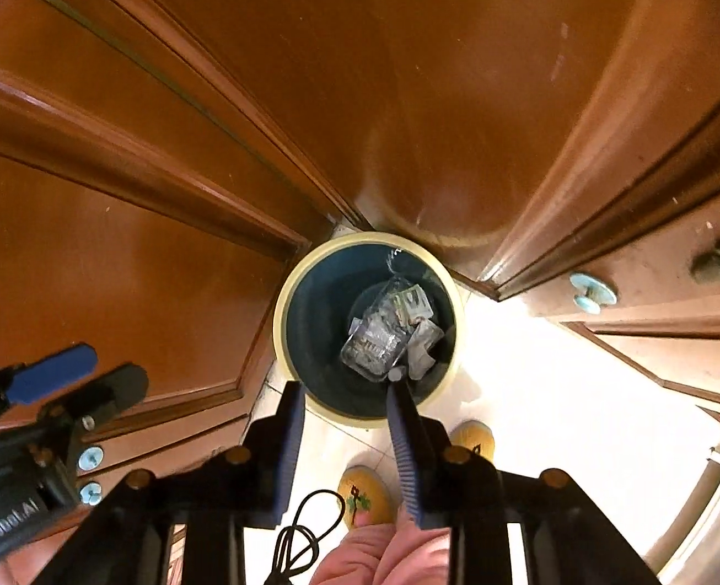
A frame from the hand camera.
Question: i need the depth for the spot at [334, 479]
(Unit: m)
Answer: It's about 0.627 m away.

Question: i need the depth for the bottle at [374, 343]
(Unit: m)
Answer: It's about 0.582 m away.

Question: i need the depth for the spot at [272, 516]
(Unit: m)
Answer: It's about 0.060 m away.

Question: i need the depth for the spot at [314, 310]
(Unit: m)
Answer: It's about 0.510 m away.

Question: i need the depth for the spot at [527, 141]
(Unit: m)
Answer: It's about 0.108 m away.

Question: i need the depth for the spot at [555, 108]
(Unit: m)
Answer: It's about 0.081 m away.

